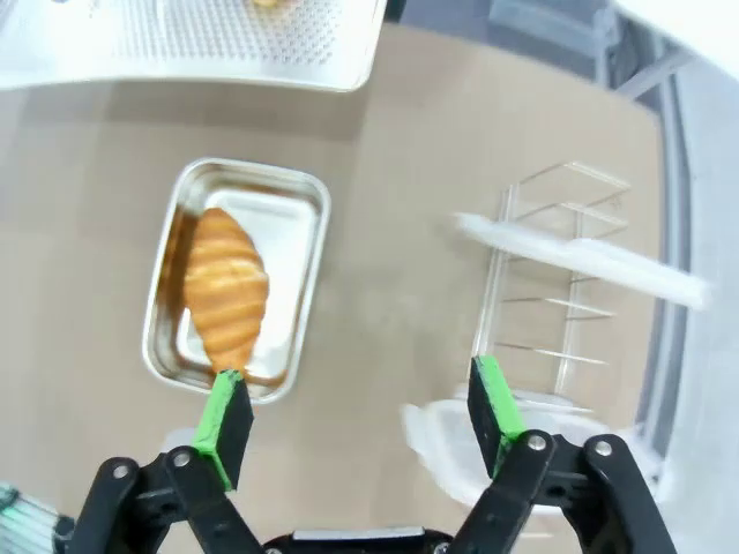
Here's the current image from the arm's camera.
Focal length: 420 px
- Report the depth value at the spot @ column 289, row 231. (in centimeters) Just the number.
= 36.5
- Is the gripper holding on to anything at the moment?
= No, its green-tipped fingers are open with nothing held between them.
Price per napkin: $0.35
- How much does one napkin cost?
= $0.35 per napkin
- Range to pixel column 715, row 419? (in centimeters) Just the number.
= 103.3
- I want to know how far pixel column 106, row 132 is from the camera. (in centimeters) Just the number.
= 38.0
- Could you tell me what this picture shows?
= A gripper with green-tipped fingers hovers over a tan table with a croissant in a metal tray, a perforated tray, and a wire rack with a white item in it.
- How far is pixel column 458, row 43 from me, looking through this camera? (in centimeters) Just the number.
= 38.7
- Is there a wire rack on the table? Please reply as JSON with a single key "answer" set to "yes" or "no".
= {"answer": "yes"}
